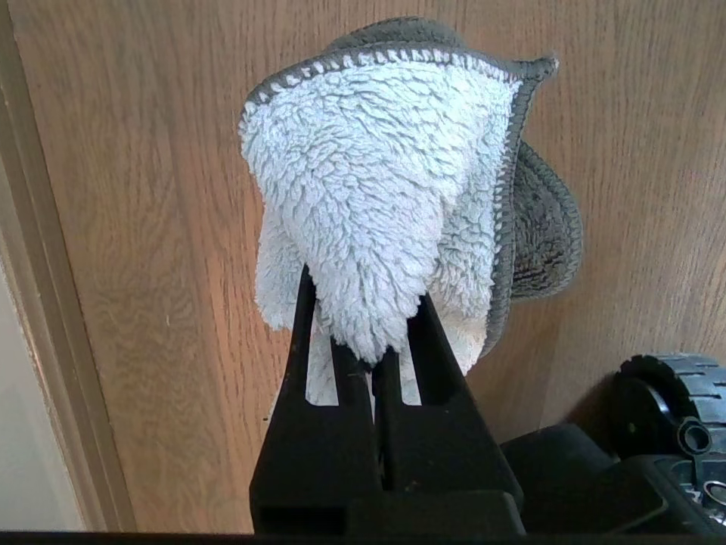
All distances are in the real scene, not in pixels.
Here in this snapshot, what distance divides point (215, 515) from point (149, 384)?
21.5cm

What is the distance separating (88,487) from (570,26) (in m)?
0.646

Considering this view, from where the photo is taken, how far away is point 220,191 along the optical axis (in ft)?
1.469

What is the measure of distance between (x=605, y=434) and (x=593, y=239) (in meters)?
0.223

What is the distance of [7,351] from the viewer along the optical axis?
0.390 m

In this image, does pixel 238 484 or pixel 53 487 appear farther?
pixel 238 484

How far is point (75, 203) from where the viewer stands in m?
0.436

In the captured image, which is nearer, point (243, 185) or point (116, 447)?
point (243, 185)

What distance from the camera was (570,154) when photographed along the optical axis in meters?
0.463

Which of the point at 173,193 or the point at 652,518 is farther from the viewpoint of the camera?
the point at 173,193

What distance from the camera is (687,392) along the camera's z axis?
1.496 feet

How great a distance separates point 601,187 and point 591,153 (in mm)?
35

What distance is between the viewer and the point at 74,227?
1.458 feet

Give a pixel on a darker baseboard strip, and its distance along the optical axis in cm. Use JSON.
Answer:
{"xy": [36, 266], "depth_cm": 40.4}

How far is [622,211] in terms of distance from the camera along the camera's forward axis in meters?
0.489

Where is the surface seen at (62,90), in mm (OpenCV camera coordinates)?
(-255, -155, 397)

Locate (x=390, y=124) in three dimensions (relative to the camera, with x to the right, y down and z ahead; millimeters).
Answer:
(6, -32, 109)

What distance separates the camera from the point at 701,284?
527 mm
